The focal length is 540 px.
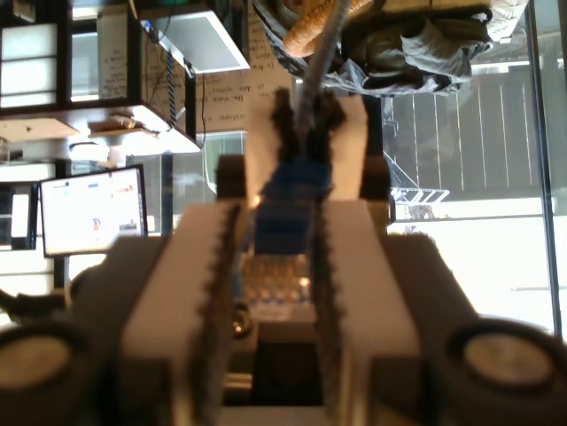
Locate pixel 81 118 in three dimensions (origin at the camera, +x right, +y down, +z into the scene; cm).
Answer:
(-63.9, -31.4, 174.0)

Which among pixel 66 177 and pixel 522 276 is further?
pixel 522 276

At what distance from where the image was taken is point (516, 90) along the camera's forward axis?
9.994ft

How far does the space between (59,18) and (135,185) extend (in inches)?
42.22

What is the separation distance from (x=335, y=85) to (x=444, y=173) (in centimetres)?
132.6

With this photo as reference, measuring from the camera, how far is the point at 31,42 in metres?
2.460

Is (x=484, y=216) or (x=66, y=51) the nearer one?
(x=66, y=51)

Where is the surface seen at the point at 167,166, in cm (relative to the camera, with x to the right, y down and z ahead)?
(-58.4, -25.8, 277.6)

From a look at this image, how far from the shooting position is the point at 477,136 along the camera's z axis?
308.0cm

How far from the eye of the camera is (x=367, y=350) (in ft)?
0.218

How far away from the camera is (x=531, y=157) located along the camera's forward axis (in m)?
3.037

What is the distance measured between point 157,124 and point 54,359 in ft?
6.054

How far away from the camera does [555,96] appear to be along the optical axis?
2.961m

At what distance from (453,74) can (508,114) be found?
133.3 cm

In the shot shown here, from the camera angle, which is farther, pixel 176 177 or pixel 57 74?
pixel 176 177

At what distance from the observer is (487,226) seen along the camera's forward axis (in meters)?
3.081

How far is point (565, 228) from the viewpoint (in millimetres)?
2995

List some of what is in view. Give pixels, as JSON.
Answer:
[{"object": "clear plug", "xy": [275, 287]}]
